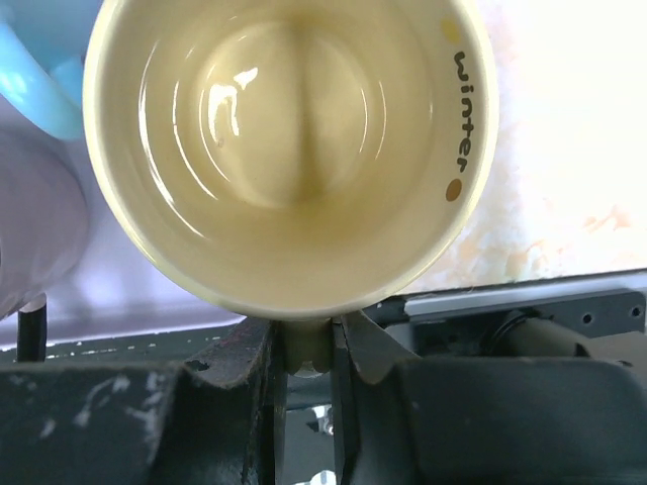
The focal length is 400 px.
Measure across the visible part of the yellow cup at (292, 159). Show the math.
True span ≈ 9.3 cm
Edges: (92, 159), (490, 159)
Apparent span = 490 - 92 = 398 px
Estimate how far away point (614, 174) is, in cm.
26.1
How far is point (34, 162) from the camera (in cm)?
17.2
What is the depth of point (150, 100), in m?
0.106
